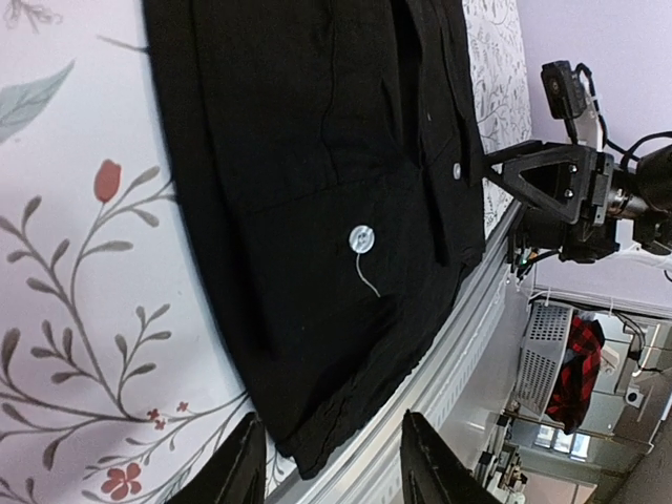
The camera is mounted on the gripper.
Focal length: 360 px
What is the depth value of the point at 163,415?
1. 4 inches
2. 6 inches
1.
how far away is the point at 485,404 from the camera in this shot
1. 20 inches
2. 54 inches
3. 33 inches
4. 12 inches
1.
Depth to the point at 586,125, please.
1. 6 inches
2. 3 inches
3. 10 inches
4. 18 inches
3.
From this vantage point, how far off is the point at 180,407?
1. 4 inches
2. 2 inches
1.
Tell me if the point at 149,365 is beyond 2.8 inches from the camera.
1. Yes
2. No
1.
Give me the depth of the point at 475,240.
1. 7 inches
2. 11 inches
2.
From the camera, how far is the point at 417,381?
1. 6 inches
2. 10 inches
2.
Distance between the point at 417,381 and the point at 485,404 please
1. 28 inches
2. 109 inches
3. 55 inches
4. 14 inches
4.
